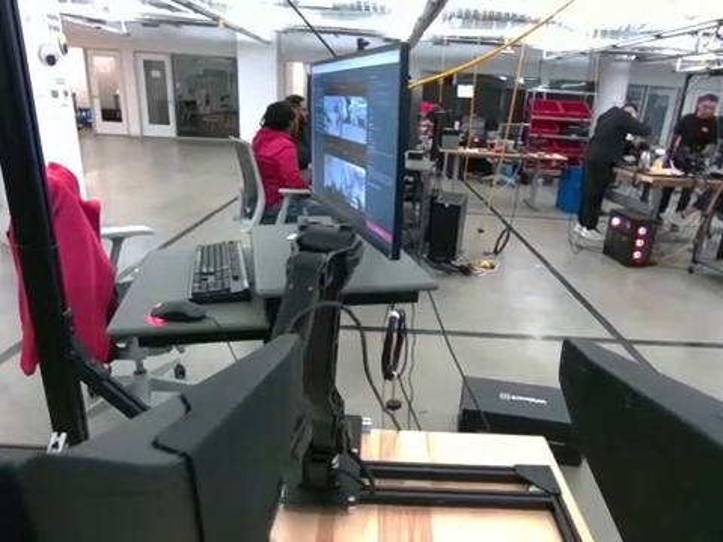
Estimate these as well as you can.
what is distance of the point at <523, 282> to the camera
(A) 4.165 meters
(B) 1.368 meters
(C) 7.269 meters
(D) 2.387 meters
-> A
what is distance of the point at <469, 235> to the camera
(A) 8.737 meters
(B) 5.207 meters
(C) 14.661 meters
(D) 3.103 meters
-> B
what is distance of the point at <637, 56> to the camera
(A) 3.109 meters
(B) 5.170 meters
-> B
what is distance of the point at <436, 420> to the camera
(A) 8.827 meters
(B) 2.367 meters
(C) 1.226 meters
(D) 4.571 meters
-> B
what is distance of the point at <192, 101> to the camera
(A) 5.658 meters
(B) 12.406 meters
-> A
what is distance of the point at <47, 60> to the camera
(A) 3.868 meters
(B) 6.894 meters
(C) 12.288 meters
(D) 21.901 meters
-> A
